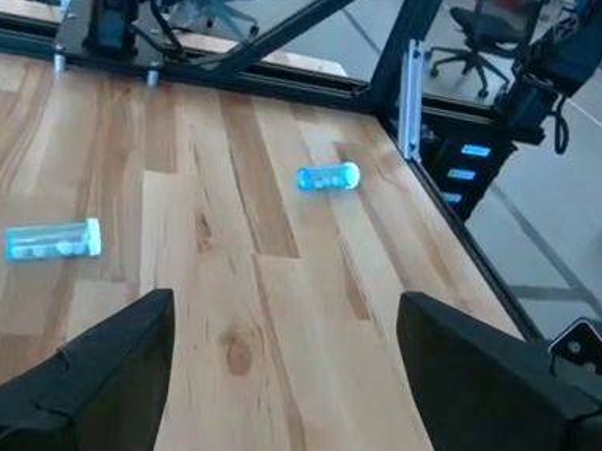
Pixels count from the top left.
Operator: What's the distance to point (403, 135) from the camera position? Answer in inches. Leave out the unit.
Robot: 26.0
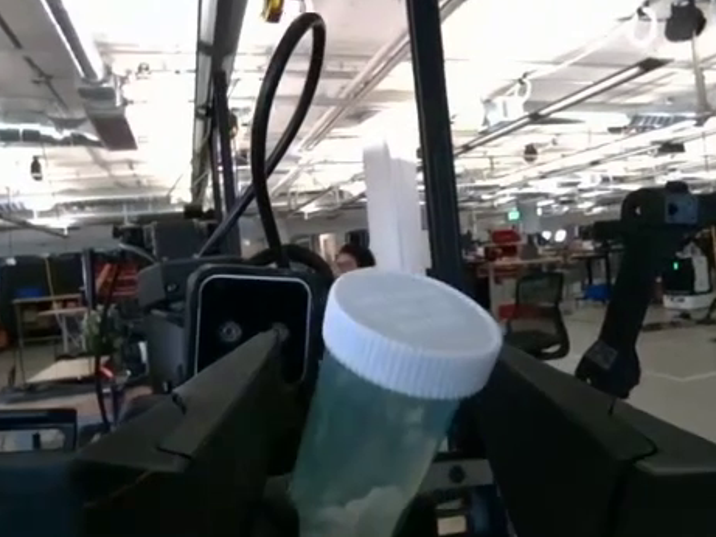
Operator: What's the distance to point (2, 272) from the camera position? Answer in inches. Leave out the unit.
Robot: 190.6
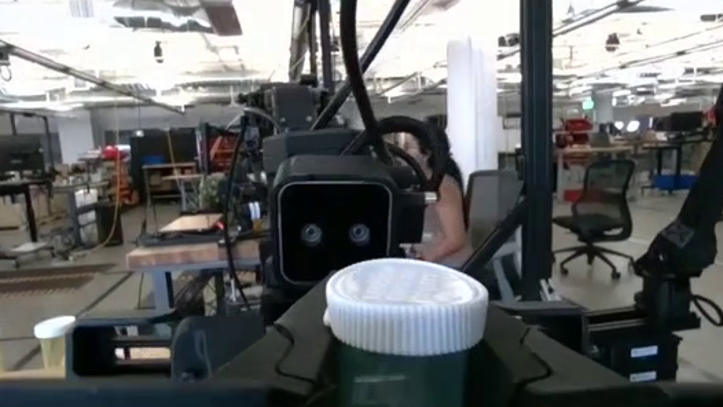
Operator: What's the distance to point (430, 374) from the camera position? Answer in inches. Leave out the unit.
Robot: 2.8
